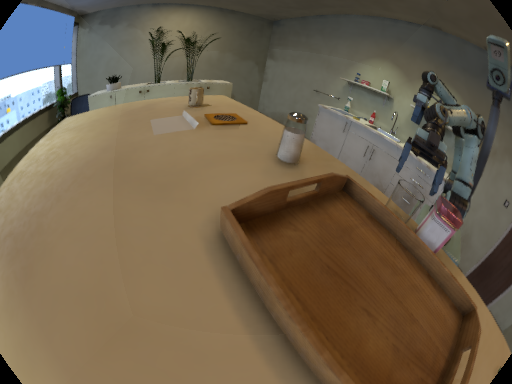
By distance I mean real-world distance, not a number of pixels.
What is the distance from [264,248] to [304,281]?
0.072 meters

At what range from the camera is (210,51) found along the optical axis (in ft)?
10.728

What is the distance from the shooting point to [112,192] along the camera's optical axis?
284mm

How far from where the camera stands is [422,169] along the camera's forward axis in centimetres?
141.2

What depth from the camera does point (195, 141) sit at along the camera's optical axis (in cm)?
50.5

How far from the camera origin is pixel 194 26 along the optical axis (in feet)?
8.793

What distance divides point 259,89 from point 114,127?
4.814 m

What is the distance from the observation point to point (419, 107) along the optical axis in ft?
1.574

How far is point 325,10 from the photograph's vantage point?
6.458 ft

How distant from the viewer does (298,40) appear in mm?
2967

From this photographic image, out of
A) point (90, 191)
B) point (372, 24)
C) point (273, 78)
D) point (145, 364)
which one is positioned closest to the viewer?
point (145, 364)

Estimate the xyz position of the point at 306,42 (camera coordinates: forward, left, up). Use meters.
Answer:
(2.824, -1.062, 3.143)

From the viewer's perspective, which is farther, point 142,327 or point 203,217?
point 203,217

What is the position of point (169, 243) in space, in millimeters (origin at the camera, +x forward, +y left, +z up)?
(232, 123, -73)

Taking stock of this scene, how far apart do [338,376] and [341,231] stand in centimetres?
23.6

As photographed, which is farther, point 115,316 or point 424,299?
point 424,299

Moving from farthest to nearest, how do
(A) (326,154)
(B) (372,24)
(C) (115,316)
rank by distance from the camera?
(B) (372,24) > (A) (326,154) > (C) (115,316)

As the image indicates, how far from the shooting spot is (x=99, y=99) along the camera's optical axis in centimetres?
139.8

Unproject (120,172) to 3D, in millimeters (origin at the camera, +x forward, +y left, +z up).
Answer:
(336, 311, 45)

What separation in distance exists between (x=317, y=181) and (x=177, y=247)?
10.09 inches

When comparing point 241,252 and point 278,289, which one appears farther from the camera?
point 241,252

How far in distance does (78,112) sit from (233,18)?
3.833 metres

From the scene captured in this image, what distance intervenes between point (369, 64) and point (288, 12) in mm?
2221
